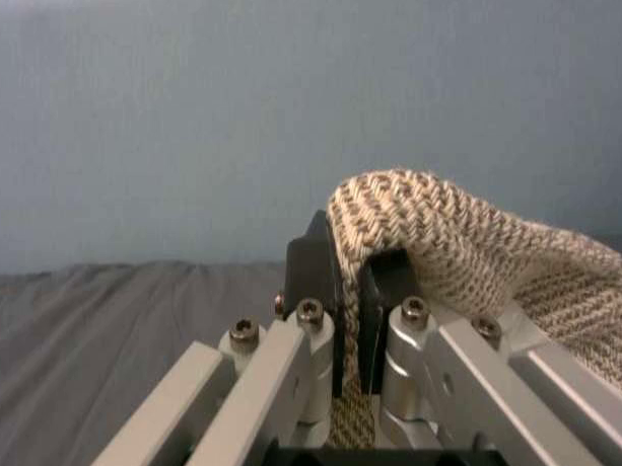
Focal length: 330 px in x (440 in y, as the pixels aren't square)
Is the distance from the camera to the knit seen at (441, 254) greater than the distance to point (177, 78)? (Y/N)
N
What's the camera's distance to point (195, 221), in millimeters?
563 mm
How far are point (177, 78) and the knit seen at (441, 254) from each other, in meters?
0.470 m
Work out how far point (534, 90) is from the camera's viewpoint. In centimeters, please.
48.7 cm
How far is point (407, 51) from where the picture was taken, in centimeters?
46.8 cm
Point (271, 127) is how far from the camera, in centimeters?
50.6 cm
